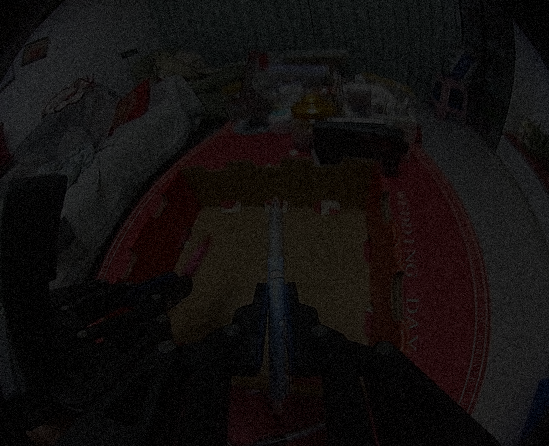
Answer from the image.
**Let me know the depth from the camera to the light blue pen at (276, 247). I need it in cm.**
12.9

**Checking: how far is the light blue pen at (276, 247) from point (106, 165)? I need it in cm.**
109.2

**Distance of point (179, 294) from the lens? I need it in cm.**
14.9

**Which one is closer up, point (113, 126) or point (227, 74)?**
point (113, 126)

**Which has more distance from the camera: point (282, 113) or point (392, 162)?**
point (282, 113)

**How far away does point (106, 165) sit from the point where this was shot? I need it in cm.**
74.6

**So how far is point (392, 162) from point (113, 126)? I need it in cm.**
166.8

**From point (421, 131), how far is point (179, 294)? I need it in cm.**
70.1

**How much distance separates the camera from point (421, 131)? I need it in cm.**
47.2

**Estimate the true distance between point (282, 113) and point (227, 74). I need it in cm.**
151.0

